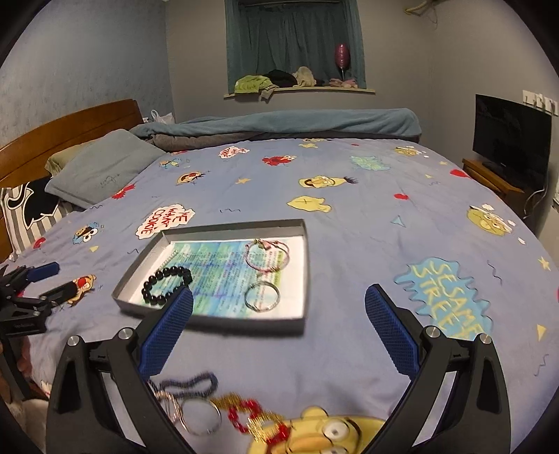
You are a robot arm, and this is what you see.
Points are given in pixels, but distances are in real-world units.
direct distance point 252,84–point 402,114: 160 cm
point-to-point distance point 168,143–point 209,345: 131 cm
point 375,72-to-point 176,118 depth gap: 50 cm
nearer to lens (point 168,143 / point 209,345): point 209,345
measured depth of point 319,211: 45 cm
point 402,114 depth from viewpoint: 93 cm
